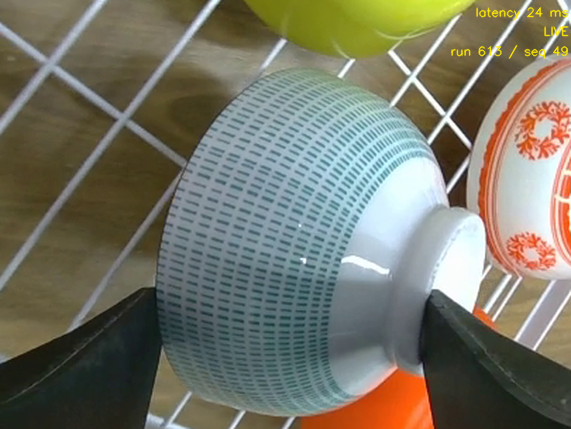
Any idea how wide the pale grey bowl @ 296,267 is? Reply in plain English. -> 74mm
